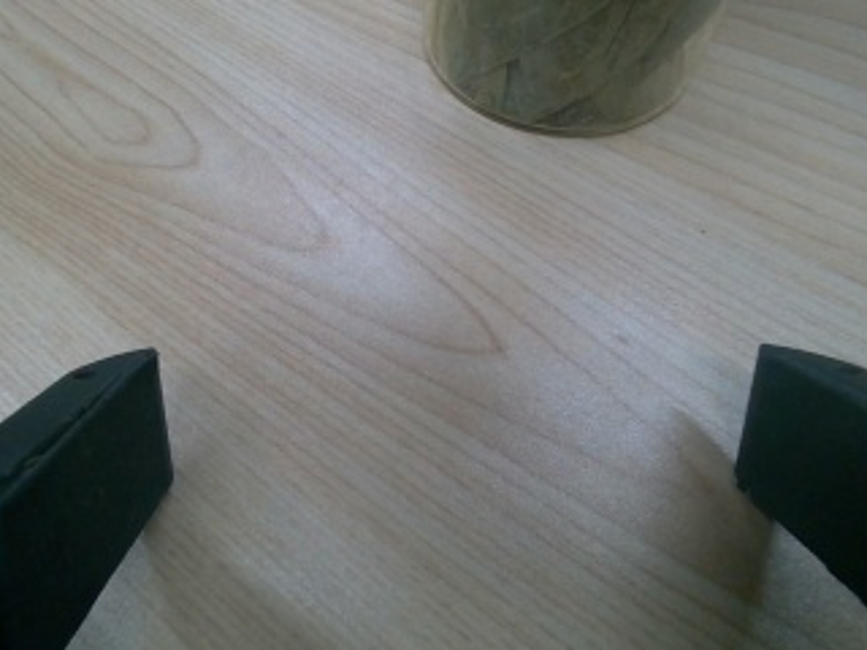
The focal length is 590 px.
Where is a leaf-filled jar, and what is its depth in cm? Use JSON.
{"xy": [570, 63], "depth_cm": 11.5}
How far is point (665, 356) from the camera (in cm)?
10.5
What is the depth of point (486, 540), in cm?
9.1
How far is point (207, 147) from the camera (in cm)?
12.8
